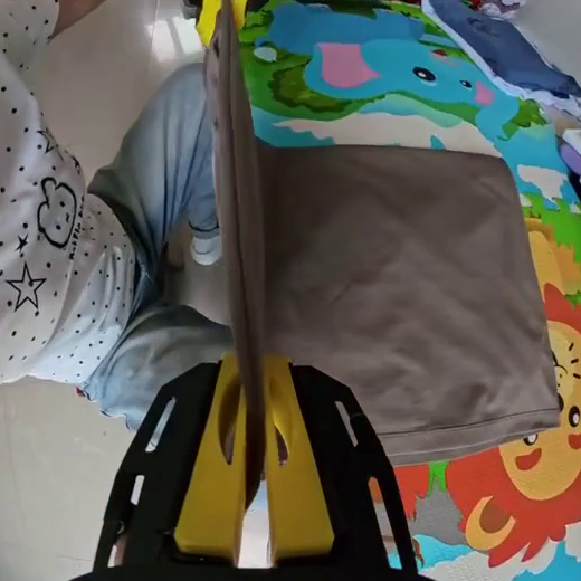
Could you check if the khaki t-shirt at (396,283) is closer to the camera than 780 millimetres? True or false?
True
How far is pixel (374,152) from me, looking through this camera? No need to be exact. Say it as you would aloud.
Six hundred seven millimetres
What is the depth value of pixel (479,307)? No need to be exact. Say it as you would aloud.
Five hundred two millimetres
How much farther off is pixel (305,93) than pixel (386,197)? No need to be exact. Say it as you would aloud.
One hundred thirty-six millimetres
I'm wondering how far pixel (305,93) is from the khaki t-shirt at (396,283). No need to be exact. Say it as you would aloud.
Five hundred sixteen millimetres
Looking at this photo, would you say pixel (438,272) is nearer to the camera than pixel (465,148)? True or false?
True
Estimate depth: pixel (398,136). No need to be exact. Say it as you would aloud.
Six hundred sixty-three millimetres
